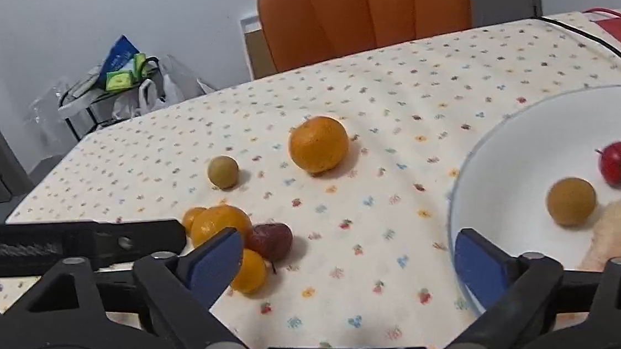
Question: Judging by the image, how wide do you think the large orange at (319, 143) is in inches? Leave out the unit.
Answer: 1.7

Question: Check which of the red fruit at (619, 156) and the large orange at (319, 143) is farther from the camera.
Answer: large orange

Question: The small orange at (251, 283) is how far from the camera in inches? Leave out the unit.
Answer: 8.7

